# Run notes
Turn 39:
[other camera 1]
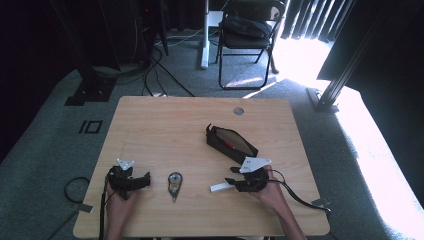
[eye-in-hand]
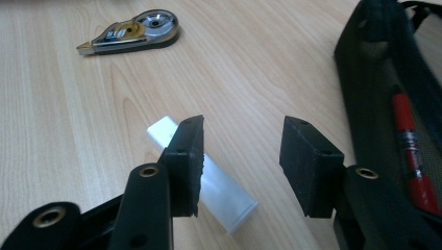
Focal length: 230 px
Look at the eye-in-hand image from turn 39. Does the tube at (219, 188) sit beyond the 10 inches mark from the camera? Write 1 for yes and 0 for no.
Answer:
0
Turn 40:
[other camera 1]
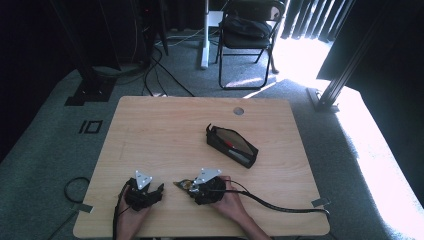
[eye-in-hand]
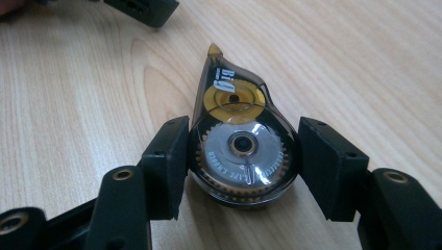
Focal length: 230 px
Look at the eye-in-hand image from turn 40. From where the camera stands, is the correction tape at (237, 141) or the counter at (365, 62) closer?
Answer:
The correction tape, it seems.
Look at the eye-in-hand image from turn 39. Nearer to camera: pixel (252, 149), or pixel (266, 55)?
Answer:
Looks like pixel (252, 149).
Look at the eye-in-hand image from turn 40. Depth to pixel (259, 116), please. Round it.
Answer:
The depth is 4 inches.
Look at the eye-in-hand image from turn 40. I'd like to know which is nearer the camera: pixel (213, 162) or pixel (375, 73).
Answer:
It looks like pixel (213, 162) is nearer.
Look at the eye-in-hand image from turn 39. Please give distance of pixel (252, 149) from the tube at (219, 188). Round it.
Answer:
My estimate is 2 inches.
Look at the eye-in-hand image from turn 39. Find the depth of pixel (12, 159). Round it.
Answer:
Close to 6 inches.
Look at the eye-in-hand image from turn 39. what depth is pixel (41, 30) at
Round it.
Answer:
Close to 10 inches.
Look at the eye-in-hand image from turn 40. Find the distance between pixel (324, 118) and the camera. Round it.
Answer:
Its depth is about 5 inches.
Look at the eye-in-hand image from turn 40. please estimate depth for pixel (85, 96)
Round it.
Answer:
Looks like 5 inches.
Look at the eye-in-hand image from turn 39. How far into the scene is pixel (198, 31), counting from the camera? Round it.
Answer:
10 inches or so.
